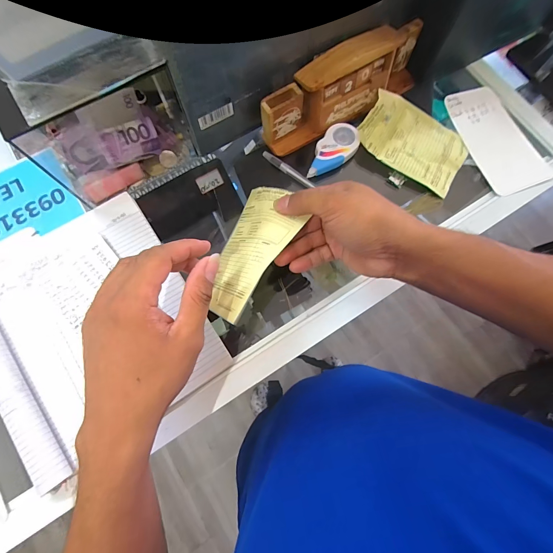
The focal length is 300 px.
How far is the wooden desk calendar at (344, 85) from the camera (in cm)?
37.9
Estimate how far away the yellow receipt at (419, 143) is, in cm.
39.2
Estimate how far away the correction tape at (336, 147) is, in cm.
39.2
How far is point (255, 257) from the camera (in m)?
0.299
